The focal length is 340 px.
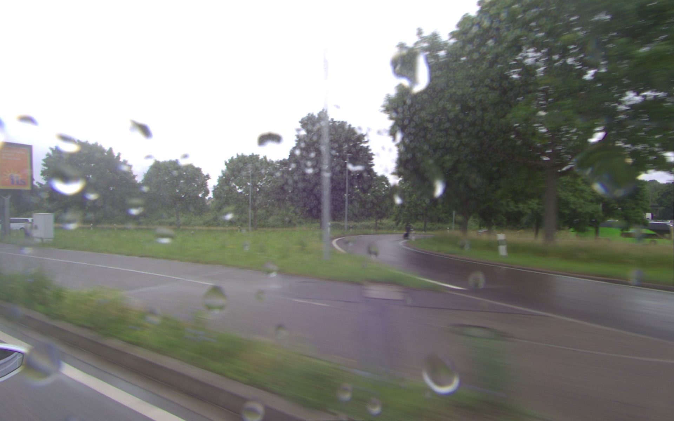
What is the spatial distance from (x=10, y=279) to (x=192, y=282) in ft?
9.81

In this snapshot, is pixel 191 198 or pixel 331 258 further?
pixel 191 198

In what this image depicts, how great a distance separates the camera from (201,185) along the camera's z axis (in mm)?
57213

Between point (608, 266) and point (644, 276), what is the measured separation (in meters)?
2.31

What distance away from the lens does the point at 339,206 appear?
43.3 meters

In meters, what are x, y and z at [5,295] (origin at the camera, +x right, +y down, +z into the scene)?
(-5.62, 1.28, 5.84)

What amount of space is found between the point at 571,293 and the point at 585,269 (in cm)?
429

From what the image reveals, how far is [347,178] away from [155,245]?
1424 inches

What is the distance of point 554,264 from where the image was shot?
12.8 m

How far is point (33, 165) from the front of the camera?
21.1 metres

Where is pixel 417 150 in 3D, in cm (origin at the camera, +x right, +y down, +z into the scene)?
(405, -321, 1730)

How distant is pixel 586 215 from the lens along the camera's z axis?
46.5 meters

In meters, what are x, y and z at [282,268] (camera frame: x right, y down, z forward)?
(-1.36, 1.21, 8.47)

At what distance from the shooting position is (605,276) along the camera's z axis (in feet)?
34.0

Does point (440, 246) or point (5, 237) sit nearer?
point (5, 237)

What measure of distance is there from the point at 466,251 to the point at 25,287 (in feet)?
59.0

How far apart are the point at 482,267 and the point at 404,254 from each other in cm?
503

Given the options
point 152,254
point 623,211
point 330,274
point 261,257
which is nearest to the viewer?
point 330,274

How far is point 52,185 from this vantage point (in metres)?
44.7

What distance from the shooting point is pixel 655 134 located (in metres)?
11.2

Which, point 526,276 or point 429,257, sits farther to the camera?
point 429,257

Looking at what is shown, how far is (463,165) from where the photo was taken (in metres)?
22.3

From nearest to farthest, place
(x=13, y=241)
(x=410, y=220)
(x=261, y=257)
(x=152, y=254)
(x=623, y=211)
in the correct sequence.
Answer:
(x=261, y=257)
(x=152, y=254)
(x=13, y=241)
(x=623, y=211)
(x=410, y=220)
